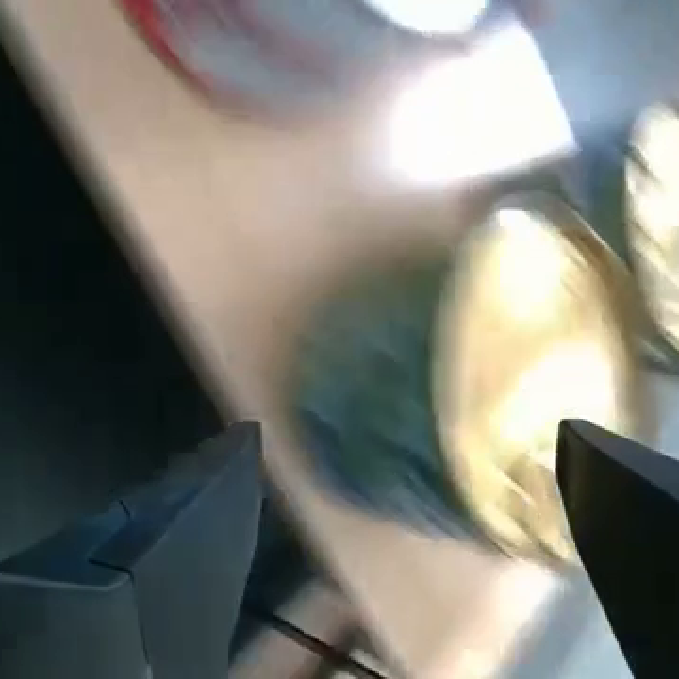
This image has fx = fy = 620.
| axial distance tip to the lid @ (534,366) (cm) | 5.9 |
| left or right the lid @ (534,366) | right |
